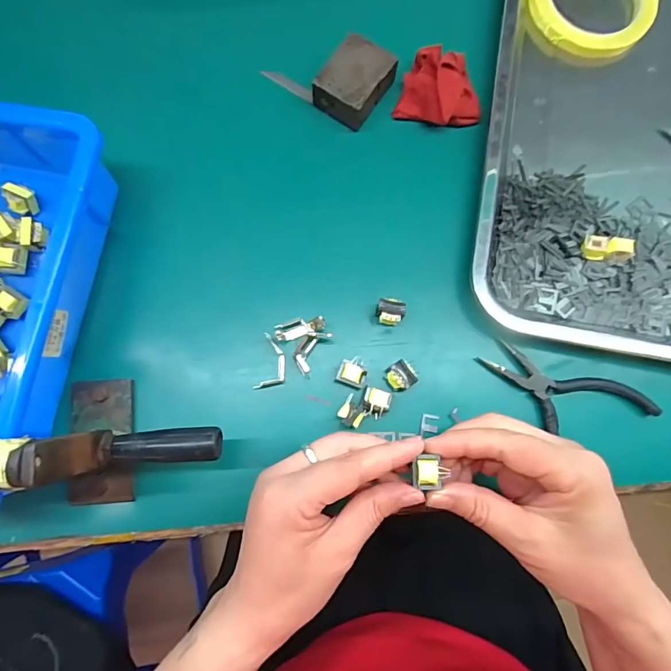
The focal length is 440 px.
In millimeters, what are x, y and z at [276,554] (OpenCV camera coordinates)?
(-29, 108, 217)

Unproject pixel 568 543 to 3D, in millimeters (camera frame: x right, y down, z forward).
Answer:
(117, 105, 221)

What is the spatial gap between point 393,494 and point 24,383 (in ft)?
0.701

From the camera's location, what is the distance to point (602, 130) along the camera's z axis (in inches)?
14.06

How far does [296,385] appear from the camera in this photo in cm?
31.3

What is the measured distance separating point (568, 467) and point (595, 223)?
0.210 m

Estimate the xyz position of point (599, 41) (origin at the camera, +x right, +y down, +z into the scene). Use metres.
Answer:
(0.213, -0.238, 0.356)

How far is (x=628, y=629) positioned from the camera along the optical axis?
22.3 cm

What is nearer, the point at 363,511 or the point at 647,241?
the point at 363,511

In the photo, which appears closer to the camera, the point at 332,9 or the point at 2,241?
the point at 2,241

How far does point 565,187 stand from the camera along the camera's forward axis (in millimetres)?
343

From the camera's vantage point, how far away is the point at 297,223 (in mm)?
342

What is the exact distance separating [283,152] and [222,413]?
8.13 inches

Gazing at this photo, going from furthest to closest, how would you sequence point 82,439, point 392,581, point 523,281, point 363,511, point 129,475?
point 392,581 → point 523,281 → point 129,475 → point 363,511 → point 82,439

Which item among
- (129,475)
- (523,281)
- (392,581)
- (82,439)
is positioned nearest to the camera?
(82,439)

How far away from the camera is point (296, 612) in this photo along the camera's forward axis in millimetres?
226

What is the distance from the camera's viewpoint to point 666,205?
34.7cm

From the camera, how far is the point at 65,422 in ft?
0.976

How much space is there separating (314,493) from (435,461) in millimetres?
69

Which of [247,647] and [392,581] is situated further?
[392,581]

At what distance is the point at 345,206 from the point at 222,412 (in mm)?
179

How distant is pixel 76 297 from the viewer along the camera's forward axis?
29.6 centimetres

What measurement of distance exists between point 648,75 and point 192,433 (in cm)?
44.8
